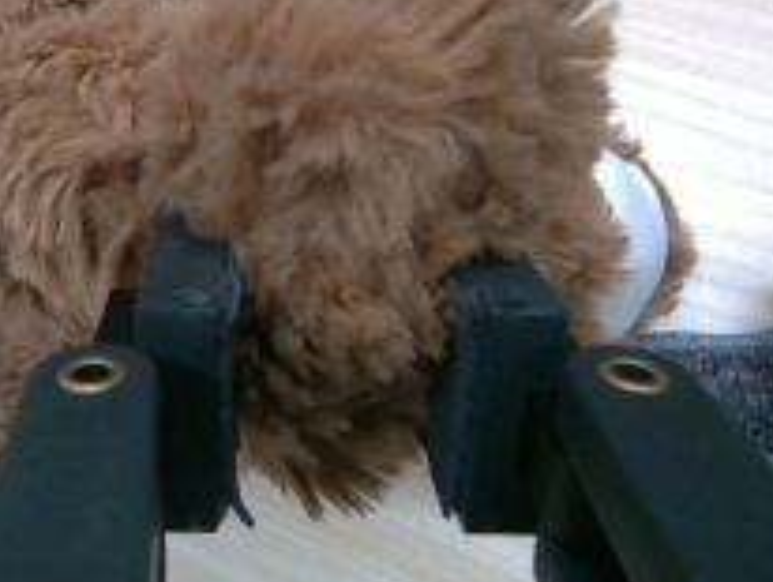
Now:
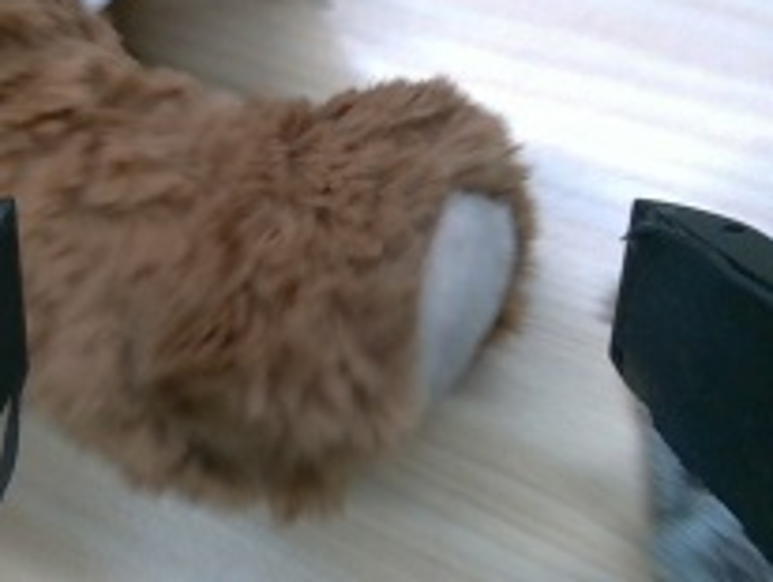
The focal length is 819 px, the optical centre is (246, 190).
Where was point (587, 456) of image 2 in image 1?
hidden
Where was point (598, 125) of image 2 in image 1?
hidden
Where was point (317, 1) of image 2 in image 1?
hidden
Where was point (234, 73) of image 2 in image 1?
hidden
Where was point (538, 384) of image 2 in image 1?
hidden
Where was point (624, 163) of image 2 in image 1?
hidden
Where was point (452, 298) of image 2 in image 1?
moved
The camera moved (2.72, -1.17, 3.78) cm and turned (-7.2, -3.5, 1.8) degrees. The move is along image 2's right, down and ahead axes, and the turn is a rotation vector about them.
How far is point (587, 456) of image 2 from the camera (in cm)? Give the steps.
In image 1: hidden, so can't triangulate
Depth by eye ≈ 16.3 cm
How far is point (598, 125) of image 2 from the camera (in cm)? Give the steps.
In image 1: hidden, so can't triangulate
Depth by eye ≈ 18.8 cm
